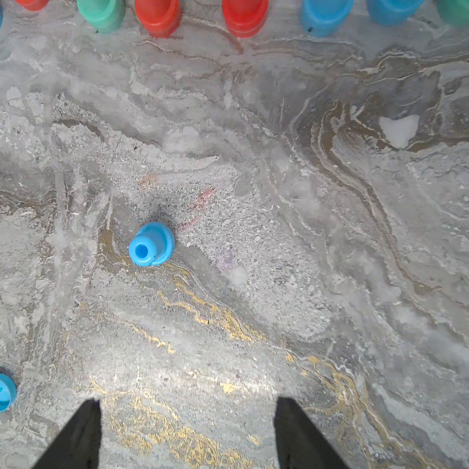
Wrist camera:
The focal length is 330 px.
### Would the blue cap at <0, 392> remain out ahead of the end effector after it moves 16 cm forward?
No.

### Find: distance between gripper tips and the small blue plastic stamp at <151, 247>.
10.5 cm.

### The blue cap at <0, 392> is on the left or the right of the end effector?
Left.

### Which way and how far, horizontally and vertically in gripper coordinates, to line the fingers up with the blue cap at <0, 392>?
Left 15.2 cm, down 13.0 cm.

